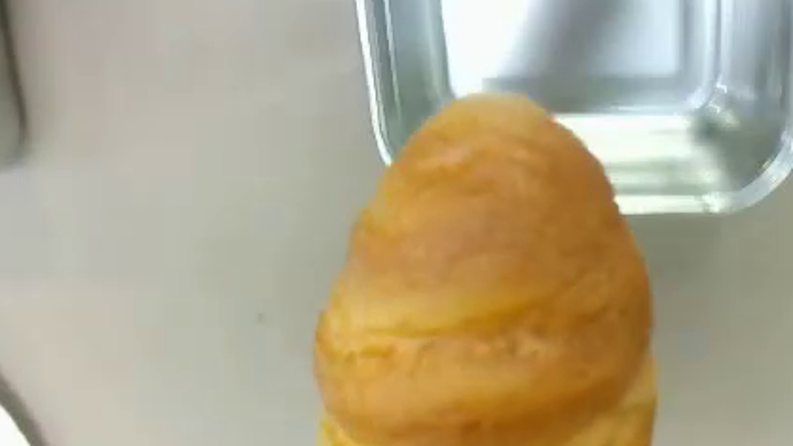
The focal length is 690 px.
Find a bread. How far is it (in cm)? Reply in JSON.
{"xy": [486, 372], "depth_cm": 8.7}
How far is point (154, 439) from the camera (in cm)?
32.8
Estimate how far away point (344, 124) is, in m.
0.24
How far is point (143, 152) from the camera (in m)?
0.26
